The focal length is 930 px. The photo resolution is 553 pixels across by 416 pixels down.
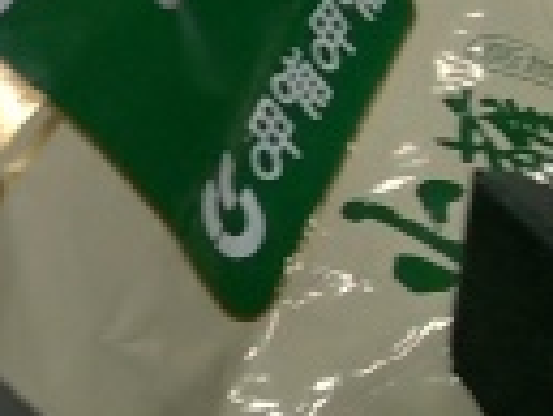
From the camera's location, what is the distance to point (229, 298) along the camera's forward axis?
12.0 cm

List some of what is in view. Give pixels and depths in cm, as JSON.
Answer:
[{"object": "green-and-cream pouch", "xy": [375, 315], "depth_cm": 13.3}]

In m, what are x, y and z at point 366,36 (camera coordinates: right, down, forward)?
(0.013, -0.027, 0.152)

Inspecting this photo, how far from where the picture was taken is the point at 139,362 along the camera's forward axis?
0.349 feet

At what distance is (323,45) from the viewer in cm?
14.3

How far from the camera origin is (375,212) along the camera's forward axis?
140 mm

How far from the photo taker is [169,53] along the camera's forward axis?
0.386 feet

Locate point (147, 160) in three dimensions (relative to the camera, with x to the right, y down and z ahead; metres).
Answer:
(-0.016, -0.006, 0.111)

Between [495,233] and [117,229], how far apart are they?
0.040 m

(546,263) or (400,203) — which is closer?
(546,263)

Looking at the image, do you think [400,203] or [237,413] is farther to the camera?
[400,203]

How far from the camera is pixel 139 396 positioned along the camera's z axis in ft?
0.347

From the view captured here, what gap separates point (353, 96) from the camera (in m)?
0.147

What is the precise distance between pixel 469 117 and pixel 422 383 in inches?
1.85

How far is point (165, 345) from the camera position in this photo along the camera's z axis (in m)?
0.110

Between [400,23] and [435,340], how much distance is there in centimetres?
5.6

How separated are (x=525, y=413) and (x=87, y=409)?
0.043 meters

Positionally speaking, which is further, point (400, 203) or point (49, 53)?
point (400, 203)
